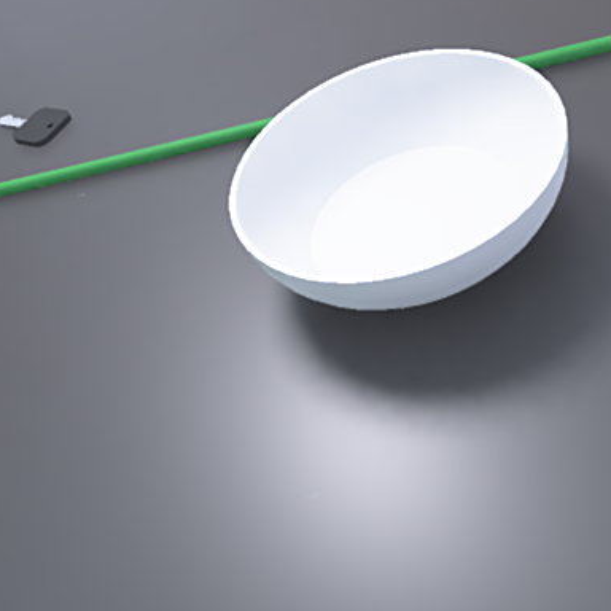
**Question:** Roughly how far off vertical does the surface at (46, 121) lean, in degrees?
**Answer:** 89

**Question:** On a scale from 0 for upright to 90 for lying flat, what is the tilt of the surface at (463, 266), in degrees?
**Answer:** 9

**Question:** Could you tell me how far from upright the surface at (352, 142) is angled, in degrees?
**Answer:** 42

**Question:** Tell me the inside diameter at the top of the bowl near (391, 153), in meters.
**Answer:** 0.125

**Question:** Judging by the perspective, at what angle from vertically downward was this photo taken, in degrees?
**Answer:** 47

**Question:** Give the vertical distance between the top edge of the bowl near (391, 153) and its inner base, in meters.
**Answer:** 0.034

